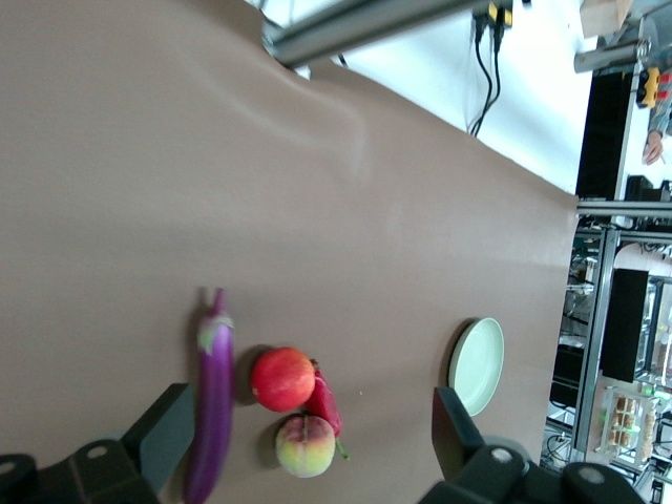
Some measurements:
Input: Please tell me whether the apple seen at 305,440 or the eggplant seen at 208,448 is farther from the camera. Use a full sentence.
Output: Of the apple seen at 305,440 and the eggplant seen at 208,448, the more remote from the camera is the apple.
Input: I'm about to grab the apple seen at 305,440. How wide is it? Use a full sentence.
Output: The real width of the apple seen at 305,440 is roughly 0.081m.
